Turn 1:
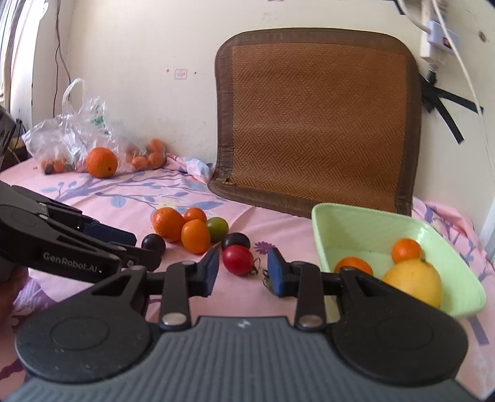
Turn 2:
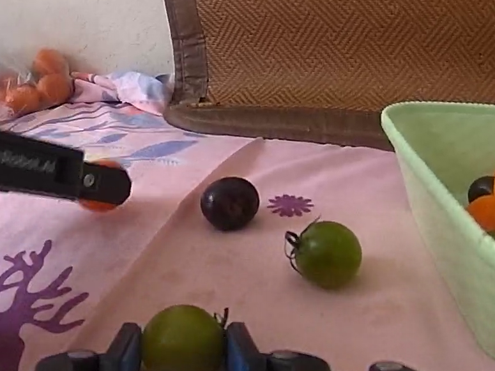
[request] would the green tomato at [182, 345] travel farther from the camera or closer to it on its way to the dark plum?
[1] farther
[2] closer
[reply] [1]
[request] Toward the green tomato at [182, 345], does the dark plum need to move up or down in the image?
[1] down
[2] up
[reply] [1]
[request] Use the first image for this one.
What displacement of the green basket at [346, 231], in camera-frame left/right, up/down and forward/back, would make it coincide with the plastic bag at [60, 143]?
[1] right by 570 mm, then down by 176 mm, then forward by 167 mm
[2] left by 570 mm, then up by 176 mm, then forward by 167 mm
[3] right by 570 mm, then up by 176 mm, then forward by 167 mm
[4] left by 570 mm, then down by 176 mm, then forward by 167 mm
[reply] [2]
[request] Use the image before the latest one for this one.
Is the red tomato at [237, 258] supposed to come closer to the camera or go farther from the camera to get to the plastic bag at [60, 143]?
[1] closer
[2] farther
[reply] [2]
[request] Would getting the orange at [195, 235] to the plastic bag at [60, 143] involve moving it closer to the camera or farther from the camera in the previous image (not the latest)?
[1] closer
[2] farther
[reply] [2]
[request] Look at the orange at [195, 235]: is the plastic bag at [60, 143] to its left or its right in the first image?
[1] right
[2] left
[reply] [2]
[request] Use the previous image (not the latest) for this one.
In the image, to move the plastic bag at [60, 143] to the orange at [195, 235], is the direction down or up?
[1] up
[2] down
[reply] [2]
